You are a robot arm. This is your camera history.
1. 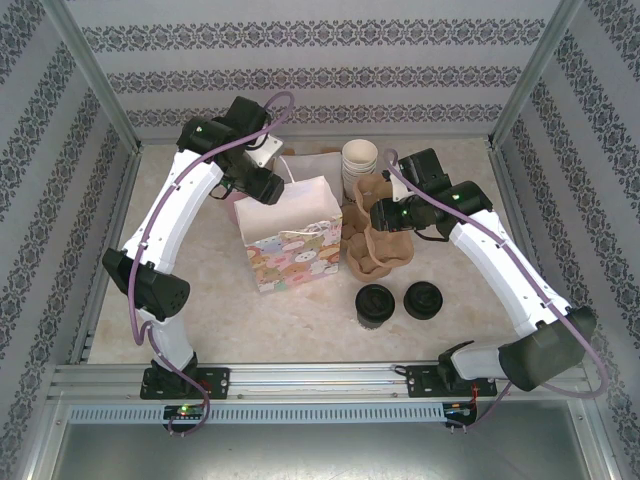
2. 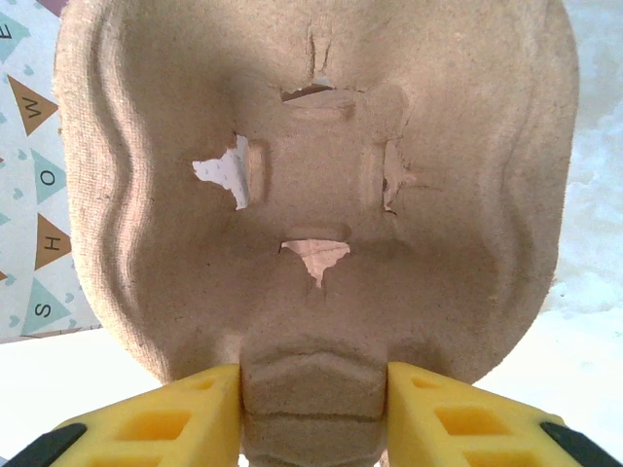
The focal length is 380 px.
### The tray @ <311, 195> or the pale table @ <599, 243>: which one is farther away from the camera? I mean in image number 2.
the pale table

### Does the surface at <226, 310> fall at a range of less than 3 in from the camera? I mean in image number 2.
No

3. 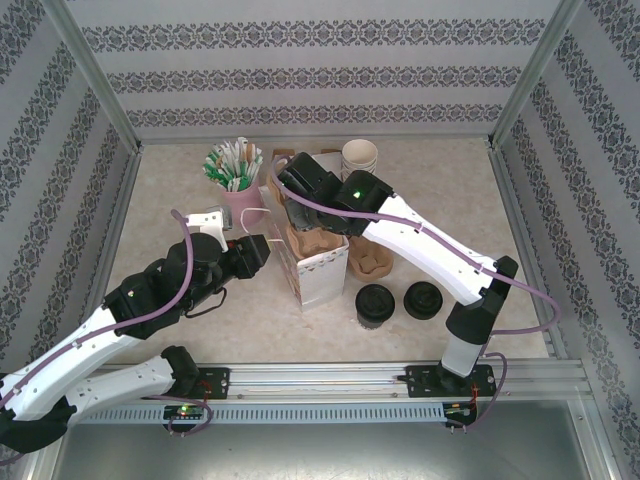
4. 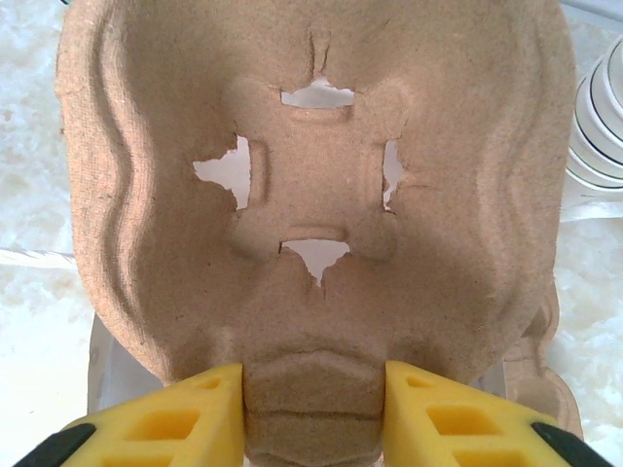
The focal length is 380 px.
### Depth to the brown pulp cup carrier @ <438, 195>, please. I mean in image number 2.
Its depth is about 3.9 in.

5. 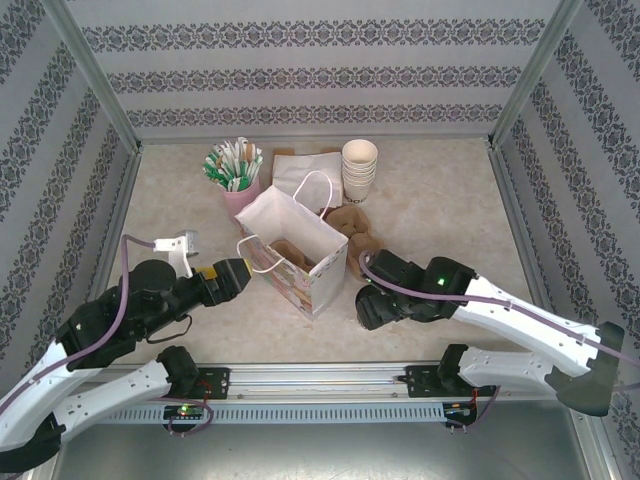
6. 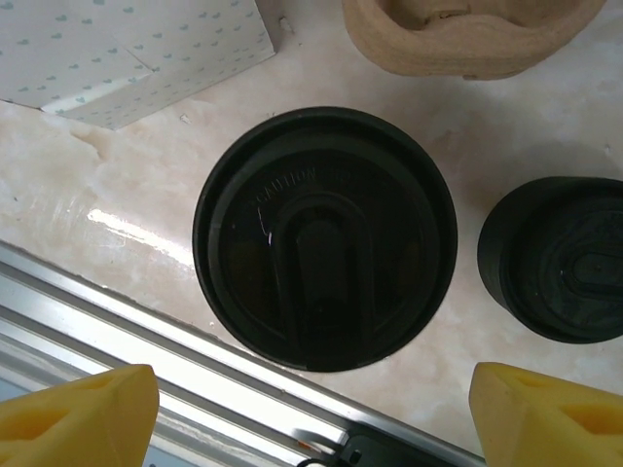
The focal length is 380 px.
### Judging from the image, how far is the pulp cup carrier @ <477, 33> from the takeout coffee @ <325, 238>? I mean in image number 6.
It comes to 3.9 in.

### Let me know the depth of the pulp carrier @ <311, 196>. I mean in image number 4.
Close to 4.6 in.

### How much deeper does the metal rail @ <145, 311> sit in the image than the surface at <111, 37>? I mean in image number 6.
It's 4.4 in farther away.

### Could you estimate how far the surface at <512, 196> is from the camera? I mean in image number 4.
Somewhere near 3.2 in.

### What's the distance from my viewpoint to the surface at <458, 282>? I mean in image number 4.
It's about 3.6 in away.

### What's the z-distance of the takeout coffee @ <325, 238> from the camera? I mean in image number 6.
Its depth is about 4.4 in.

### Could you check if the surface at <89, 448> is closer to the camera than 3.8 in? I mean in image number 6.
Yes

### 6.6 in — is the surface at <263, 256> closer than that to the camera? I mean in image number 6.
Yes

